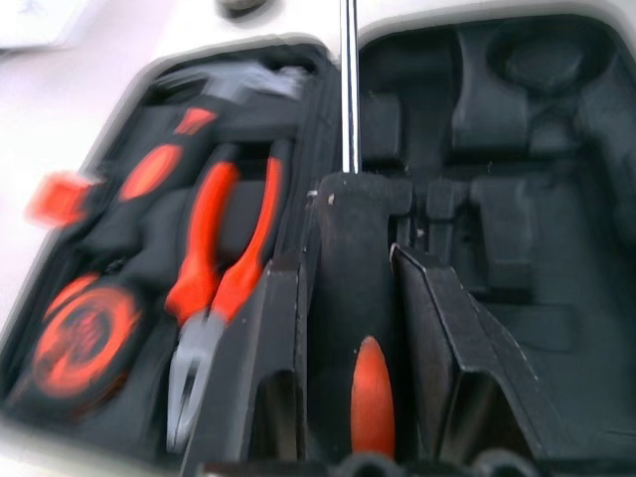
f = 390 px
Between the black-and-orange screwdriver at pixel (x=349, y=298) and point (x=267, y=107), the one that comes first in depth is the black-and-orange screwdriver at pixel (x=349, y=298).
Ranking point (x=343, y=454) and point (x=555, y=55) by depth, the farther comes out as point (x=555, y=55).
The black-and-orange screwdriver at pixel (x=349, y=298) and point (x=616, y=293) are 0.109 meters apart.
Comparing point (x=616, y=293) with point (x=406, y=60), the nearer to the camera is point (x=616, y=293).
